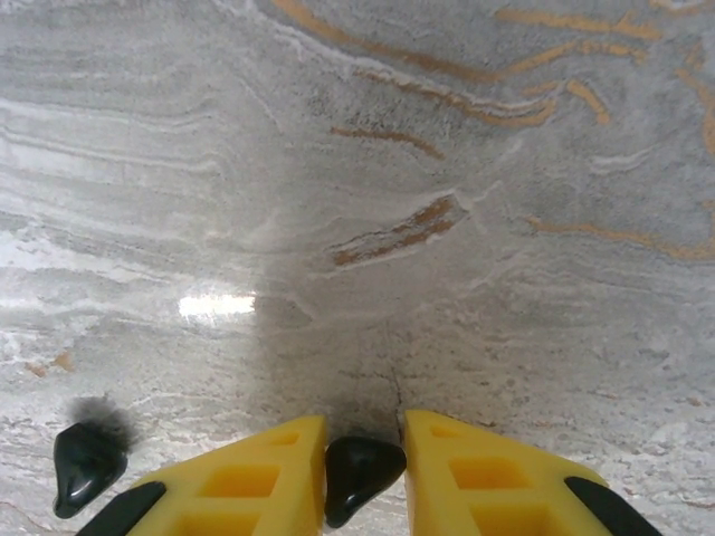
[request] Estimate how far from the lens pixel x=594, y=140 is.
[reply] 6.7 cm
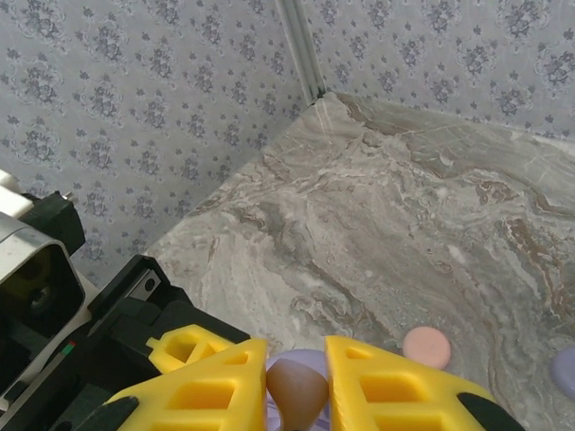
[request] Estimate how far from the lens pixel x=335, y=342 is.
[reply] 8.6 cm
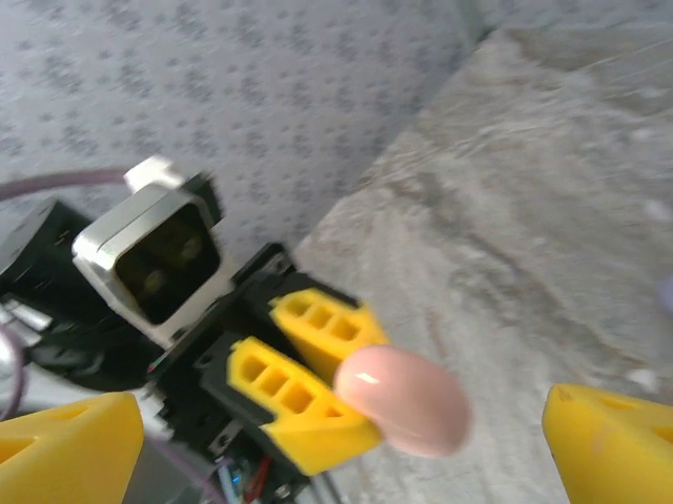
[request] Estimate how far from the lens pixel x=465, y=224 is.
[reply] 55.7 cm
